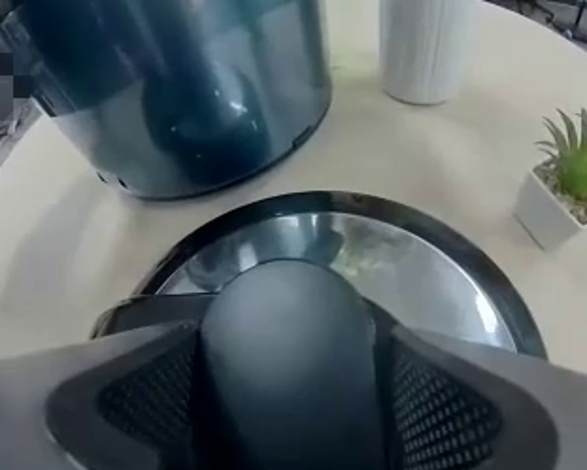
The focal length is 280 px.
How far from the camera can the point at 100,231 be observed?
0.832ft

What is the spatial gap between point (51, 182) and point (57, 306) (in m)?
0.195

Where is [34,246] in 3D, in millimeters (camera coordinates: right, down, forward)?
(-292, 22, 261)

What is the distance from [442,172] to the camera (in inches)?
8.58

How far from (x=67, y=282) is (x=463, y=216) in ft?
1.148

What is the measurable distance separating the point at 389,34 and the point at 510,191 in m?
0.177

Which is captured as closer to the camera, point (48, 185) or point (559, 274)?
point (559, 274)

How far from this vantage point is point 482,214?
7.71 inches

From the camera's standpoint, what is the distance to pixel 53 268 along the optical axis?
0.241 meters

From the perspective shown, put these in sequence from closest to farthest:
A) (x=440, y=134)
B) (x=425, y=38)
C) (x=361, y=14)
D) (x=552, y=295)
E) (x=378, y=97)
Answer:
(x=552, y=295) → (x=425, y=38) → (x=440, y=134) → (x=378, y=97) → (x=361, y=14)

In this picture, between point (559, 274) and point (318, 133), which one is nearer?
point (559, 274)

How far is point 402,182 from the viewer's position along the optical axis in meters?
0.221

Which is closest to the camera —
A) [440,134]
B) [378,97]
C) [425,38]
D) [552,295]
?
[552,295]

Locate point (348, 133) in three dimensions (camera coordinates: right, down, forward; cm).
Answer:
(5.3, -9.7, 25.7)

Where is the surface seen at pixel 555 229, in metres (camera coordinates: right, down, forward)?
(0.174, 0.002, 0.150)

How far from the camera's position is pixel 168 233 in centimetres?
23.7

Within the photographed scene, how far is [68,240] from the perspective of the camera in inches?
10.05

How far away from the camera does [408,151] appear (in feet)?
0.768

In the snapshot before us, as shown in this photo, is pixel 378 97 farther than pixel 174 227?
Yes

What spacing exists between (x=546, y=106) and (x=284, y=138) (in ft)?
0.964

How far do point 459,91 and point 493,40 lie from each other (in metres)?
0.169

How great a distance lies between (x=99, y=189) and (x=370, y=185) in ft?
0.947

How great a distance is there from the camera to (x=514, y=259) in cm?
17.6
